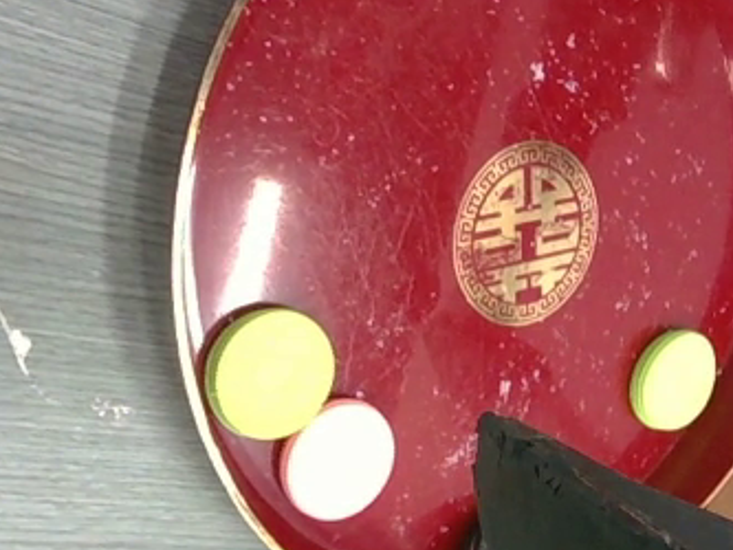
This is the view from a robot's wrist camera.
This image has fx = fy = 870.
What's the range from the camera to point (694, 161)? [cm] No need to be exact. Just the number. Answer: 38
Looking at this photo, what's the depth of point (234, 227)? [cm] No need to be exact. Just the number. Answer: 27
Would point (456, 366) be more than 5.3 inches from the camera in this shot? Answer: Yes.
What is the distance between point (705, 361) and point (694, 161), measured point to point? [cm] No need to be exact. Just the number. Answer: 9
